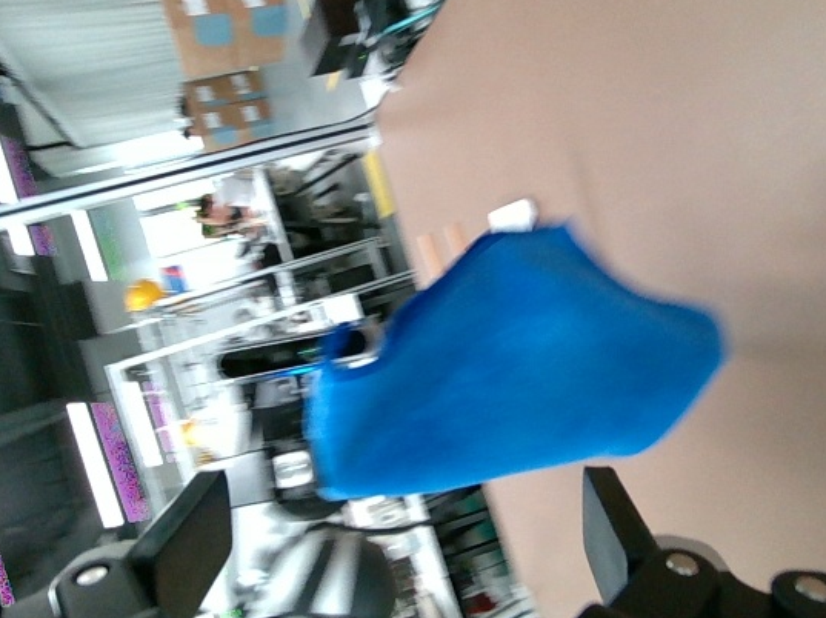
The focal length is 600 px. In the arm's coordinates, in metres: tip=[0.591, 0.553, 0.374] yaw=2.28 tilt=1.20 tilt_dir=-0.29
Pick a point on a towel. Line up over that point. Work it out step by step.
Towel: at (519, 369)
Spot straight below the gripper: right of the picture
Offset right in the picture ≈ -0.048 m
Offset up in the picture ≈ -0.034 m
Picture right, in the arm's axes = (cos(yaw), sin(yaw)) = (cos(2.28), sin(2.28)) = (-0.651, 0.759)
Picture up, in the arm's axes = (-sin(yaw), cos(yaw)) = (-0.759, -0.651)
Move = offset right × picture right + offset up × picture up = -0.048 × (-0.651, 0.759) + (-0.034) × (-0.759, -0.651) = (0.057, -0.014) m
Goal = tip + move = (0.591, 0.553) + (0.057, -0.014) = (0.648, 0.539) m
Distance to move = √(0.057² + (-0.014)²) = 0.059 m
Lined up to begin with (within 0.02 m)? 0.059 ≥ 0.02, so no
